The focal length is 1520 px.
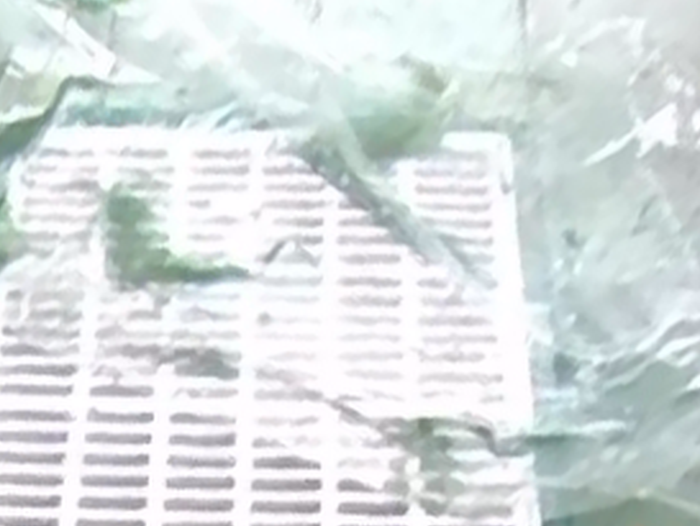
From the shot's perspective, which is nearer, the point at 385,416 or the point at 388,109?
the point at 385,416

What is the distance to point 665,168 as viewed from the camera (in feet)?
2.184

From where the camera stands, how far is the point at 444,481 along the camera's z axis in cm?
59.5

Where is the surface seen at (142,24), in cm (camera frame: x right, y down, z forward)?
(-9.8, -11.2, 71.9)

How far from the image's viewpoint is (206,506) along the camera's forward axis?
0.592 metres

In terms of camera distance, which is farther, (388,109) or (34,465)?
(388,109)

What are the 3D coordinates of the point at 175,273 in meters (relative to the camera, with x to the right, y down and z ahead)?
(-0.075, 0.004, 0.654)

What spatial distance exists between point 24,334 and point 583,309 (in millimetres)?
234

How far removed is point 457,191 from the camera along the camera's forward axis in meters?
0.686

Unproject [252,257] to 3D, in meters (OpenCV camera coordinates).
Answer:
(-0.042, -0.002, 0.659)

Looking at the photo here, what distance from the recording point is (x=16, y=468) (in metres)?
0.600

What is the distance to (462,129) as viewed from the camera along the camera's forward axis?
0.708 meters

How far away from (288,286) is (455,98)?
13.4 centimetres

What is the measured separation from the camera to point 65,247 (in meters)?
0.660

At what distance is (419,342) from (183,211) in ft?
0.404

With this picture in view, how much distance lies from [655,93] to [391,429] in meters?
0.198

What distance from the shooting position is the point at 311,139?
2.264 feet

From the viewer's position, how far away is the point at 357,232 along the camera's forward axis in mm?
665

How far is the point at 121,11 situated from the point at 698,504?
1.176ft

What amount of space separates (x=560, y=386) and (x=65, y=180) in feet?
0.796
